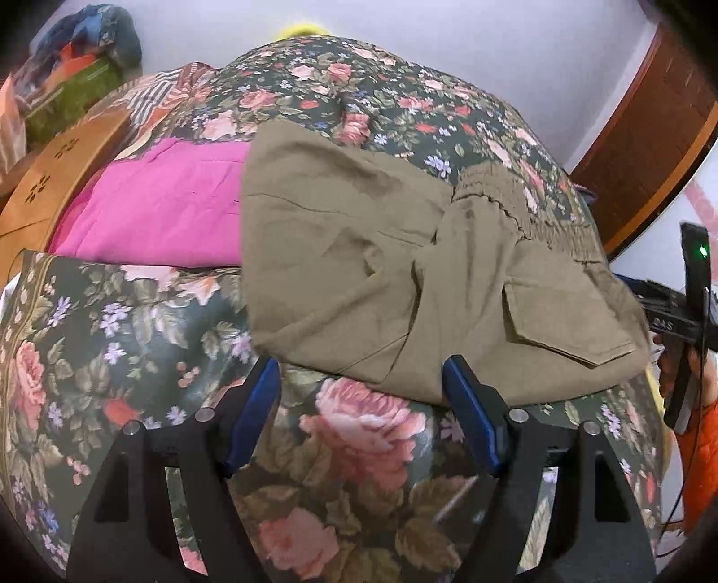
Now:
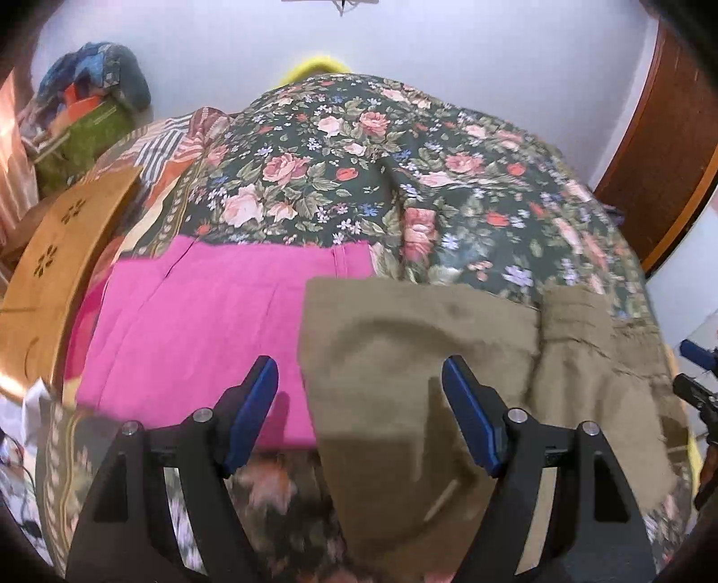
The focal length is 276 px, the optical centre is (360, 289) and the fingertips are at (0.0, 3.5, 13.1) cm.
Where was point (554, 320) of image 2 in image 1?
[463, 185]
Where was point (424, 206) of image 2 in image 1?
[362, 114]
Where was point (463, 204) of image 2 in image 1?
[397, 116]
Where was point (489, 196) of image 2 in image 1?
[422, 114]
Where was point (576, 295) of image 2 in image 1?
[484, 168]
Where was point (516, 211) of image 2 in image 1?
[446, 126]
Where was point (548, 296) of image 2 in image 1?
[462, 175]
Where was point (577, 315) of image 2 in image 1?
[481, 179]
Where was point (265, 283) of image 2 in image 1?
[228, 159]
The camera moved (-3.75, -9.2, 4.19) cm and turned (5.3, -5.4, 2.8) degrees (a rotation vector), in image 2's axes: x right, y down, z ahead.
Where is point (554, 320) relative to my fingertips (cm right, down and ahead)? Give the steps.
Match in image 1: (463, 185)
Lens distortion: too large to triangulate
Depth by eye ~ 16.1 cm
Right of the camera ~ 13.9 cm
Down from the camera ~ 2.3 cm
From the fingertips = (right, down, depth) - fingertips = (13.9, 2.3, 16.1) - (0.0, 3.5, 13.1) = (13.9, -1.2, 3.0) cm
Between the fingers? no
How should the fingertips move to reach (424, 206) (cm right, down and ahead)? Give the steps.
Match in image 1: (362, 114)
Lens distortion: too large to triangulate
Depth by eye ~ 22.7 cm
Right of the camera ~ 5.6 cm
Down from the camera ~ -7.2 cm
From the fingertips = (right, down, depth) - fingertips = (5.6, -7.2, 22.7) - (0.0, 3.5, 13.1) = (5.6, -10.7, 9.6) cm
Between the fingers? no
